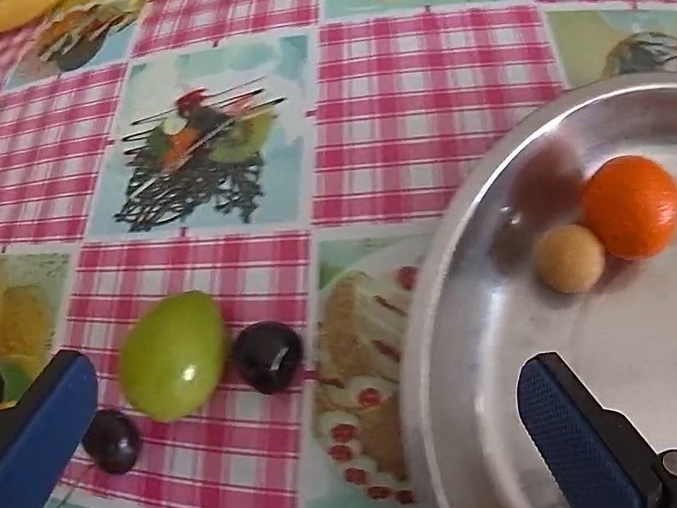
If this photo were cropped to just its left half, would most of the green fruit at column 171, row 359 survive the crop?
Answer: yes
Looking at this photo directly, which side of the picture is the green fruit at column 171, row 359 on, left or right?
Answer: left
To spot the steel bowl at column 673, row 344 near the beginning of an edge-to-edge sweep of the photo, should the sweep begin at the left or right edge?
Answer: right
